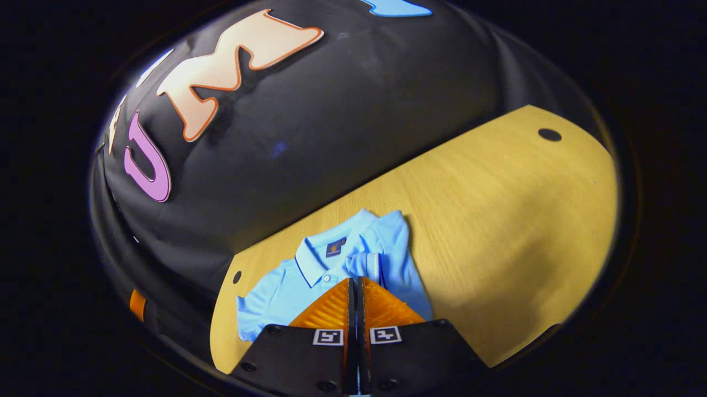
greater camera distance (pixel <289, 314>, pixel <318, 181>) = pixel <318, 181>
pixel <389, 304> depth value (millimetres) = 97
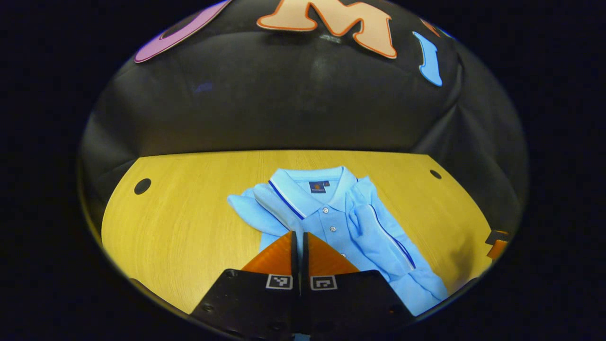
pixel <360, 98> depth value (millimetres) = 270
